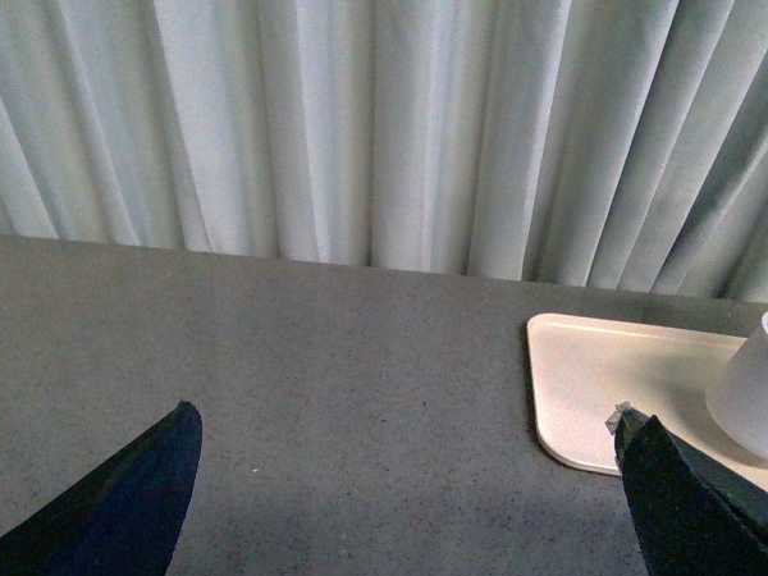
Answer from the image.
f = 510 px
(1) How far do the fingertips need to slide left or right to match up with the mug? No need to be exact.
Solution: right: 278 millimeters
(2) How far past the fingertips, in the pointing direction, is the mug? No need to be exact.
Solution: 222 millimeters
